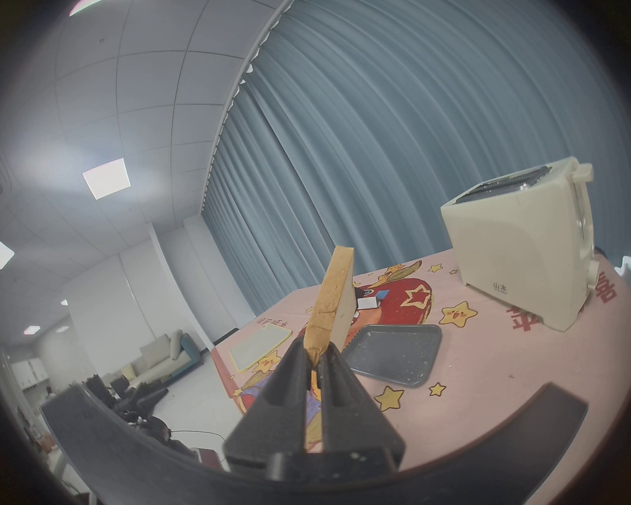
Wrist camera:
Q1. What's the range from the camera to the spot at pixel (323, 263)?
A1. 1.51 m from the camera.

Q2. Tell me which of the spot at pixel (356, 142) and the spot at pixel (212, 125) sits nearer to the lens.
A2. Closer: the spot at pixel (356, 142)

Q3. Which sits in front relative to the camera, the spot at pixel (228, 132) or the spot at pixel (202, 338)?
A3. Looks like the spot at pixel (228, 132).

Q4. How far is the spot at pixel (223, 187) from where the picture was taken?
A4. Somewhere near 2.29 m.

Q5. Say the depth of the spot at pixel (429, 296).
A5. 0.31 m.

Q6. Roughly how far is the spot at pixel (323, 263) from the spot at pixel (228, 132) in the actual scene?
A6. They're about 1.98 m apart.

